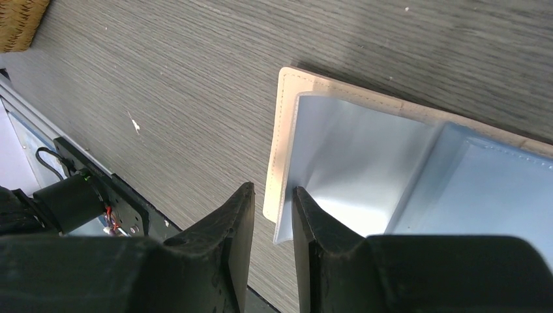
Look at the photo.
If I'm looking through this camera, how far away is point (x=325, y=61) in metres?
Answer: 0.133
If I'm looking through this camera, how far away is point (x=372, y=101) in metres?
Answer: 0.120
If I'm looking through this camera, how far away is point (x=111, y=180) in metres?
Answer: 0.351
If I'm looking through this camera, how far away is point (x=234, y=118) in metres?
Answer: 0.183
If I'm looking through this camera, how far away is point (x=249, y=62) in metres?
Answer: 0.158
